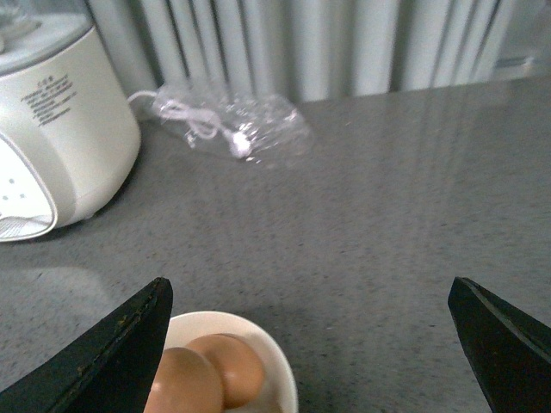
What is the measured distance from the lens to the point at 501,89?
1.749 feet

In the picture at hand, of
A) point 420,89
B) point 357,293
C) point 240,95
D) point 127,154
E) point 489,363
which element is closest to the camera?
point 489,363

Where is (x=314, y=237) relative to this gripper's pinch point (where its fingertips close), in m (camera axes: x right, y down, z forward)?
(0.029, 0.003, 0.228)

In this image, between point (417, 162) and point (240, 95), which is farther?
point (240, 95)

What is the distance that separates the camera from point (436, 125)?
469 millimetres

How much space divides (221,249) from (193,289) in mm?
49

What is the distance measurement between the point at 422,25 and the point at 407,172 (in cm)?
25.7

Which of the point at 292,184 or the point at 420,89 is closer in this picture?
the point at 292,184

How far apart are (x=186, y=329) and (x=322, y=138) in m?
0.332

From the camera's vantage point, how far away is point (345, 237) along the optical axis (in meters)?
0.325

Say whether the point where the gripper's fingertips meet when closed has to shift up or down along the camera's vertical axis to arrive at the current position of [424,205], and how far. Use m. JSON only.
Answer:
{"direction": "up", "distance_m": 0.028}

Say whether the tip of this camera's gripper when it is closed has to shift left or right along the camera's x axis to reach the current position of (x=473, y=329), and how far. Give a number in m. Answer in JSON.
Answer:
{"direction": "right", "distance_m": 0.044}

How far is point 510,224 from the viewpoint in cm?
31.7

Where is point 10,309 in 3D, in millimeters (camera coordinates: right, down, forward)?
(-231, 86, 296)

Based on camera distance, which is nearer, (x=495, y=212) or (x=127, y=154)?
(x=495, y=212)

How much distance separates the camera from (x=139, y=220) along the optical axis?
0.372 m

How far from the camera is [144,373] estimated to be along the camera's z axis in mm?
85

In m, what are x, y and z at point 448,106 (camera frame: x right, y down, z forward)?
(0.258, -0.157, 0.509)

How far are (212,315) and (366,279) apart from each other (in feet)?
0.444

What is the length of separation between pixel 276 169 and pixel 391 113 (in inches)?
8.38

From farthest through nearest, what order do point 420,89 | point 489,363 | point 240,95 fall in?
point 420,89 → point 240,95 → point 489,363

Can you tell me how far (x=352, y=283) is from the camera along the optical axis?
28.4 cm

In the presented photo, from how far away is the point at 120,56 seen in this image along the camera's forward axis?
47.8 centimetres

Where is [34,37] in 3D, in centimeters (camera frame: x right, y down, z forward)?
(-21.7, -15.6, 30.6)

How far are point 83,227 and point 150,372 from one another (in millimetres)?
336

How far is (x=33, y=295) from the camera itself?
30.5cm

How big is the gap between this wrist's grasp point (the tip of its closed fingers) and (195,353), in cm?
10.3
